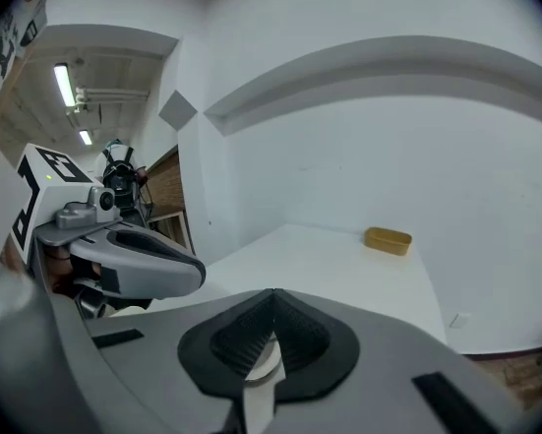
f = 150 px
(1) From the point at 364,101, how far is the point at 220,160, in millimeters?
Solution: Approximately 915 millimeters.
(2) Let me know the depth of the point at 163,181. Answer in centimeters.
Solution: I'd say 213 centimeters.
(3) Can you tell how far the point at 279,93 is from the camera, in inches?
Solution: Looks like 26 inches.
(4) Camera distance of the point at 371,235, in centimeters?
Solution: Somewhere near 52 centimeters.
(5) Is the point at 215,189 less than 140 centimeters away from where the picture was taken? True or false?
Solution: True
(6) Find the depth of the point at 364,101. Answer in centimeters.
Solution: It's roughly 45 centimeters from the lens.
